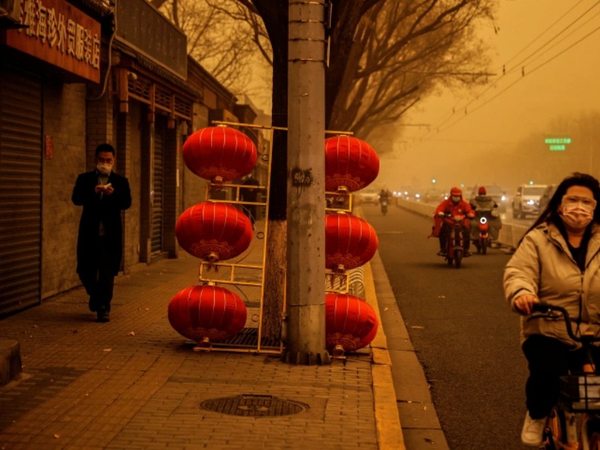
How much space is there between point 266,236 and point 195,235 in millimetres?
977

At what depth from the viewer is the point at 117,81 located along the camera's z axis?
14.5 meters

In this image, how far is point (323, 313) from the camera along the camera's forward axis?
810cm

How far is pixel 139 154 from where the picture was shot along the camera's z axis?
56.3ft

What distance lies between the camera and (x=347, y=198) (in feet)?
29.5

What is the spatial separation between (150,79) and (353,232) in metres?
8.92

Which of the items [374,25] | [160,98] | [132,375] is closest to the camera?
[132,375]

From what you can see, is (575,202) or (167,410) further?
(167,410)

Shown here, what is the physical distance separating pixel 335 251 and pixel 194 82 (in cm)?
1537

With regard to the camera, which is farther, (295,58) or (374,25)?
(374,25)

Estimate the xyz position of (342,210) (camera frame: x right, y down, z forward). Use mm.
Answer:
(395, -139, 8942)

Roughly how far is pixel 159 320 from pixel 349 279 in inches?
87.5

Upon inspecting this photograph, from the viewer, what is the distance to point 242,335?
9.51 metres

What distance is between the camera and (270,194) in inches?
370

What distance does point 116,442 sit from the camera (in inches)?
219

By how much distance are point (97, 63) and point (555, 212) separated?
8.61 metres

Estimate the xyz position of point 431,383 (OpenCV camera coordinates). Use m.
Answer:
(1.16, 1.39, 8.39)

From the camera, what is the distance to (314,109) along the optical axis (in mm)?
8007

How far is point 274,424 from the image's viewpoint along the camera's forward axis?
6142mm

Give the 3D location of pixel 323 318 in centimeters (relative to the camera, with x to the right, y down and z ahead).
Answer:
(20, 79, 811)

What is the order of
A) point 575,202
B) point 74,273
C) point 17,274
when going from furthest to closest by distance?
1. point 74,273
2. point 17,274
3. point 575,202

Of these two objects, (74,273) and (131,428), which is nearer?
(131,428)

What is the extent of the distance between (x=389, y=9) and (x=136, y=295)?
21.1 m
